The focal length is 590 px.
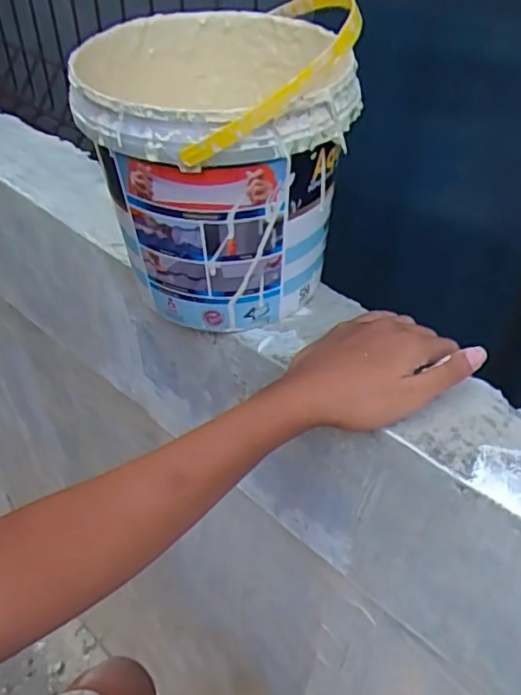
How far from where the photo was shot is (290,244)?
442 millimetres

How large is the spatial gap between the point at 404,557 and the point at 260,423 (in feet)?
0.598

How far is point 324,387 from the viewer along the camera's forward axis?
0.403 meters

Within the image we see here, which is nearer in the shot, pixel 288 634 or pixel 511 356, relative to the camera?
pixel 511 356

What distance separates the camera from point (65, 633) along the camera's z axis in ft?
6.303

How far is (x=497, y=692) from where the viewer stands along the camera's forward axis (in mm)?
456

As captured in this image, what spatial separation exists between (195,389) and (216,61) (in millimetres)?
284

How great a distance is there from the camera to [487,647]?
1.442 ft

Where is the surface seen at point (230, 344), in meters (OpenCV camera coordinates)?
(-0.025, -0.002, 0.495)

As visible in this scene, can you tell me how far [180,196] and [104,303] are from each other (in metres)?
0.241

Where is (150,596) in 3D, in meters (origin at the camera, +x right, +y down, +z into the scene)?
(-0.227, 0.514, 1.219)

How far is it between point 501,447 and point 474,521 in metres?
0.055

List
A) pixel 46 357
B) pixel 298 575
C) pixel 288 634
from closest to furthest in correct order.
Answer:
pixel 298 575, pixel 288 634, pixel 46 357

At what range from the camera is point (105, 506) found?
0.371 metres

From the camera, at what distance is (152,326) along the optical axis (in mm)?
570

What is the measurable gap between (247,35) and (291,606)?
0.601 metres

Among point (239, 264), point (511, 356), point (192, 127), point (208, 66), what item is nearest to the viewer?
point (192, 127)

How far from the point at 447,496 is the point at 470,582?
0.254ft

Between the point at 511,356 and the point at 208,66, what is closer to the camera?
the point at 208,66

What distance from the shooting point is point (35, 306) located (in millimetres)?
735

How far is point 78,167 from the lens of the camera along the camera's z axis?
0.659m

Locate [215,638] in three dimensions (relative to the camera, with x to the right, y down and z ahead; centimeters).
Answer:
(-7.9, 50.6, 102.3)

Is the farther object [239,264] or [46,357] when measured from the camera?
[46,357]
